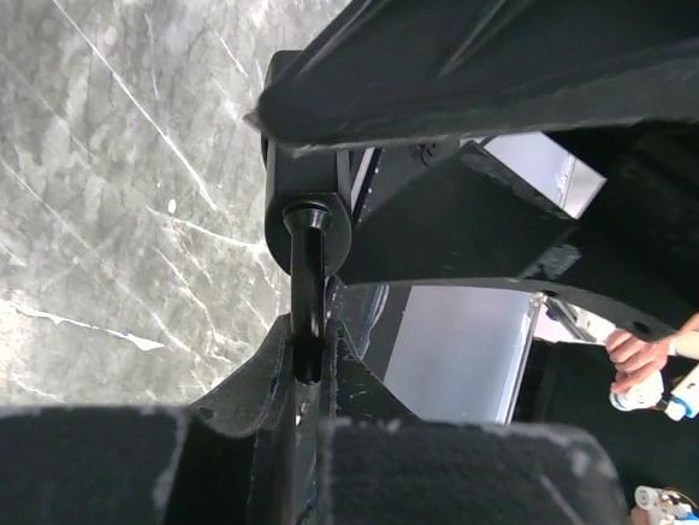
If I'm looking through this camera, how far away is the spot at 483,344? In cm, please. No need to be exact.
69cm

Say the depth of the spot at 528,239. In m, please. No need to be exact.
0.17m

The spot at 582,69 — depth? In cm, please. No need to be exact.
8cm

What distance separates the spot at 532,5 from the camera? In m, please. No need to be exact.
0.09m

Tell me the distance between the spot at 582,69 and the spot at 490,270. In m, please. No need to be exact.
0.09m

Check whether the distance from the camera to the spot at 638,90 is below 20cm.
yes

